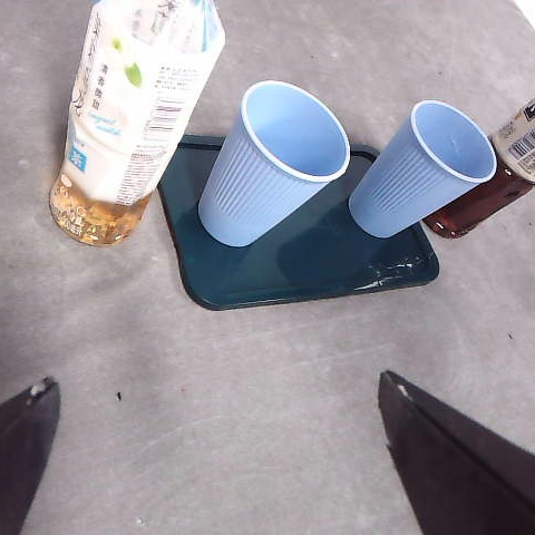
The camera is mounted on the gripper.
Which vertical edge of the frame is not the closest one to the blue cup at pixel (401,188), left or right?
(a) left (b) right
a
Suppose a robot must pull the bottle at pixel (529,145), not push it, so it lines up with the image centre. Which side of the bottle at pixel (529,145) should the gripper hold, right or left?
(a) left (b) right
a
If the image were rotated by two quarter turns, would the blue cup sit on the left or right?
(a) left (b) right
a
